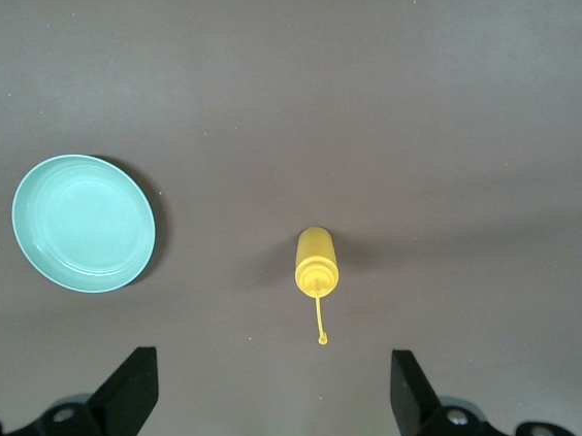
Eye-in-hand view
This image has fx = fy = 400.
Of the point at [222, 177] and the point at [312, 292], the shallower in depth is the point at [312, 292].
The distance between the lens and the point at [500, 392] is 0.62 meters.
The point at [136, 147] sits 0.55 meters from the camera.
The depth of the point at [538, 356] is 0.60 meters.
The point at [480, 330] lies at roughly 0.60 meters from the camera.
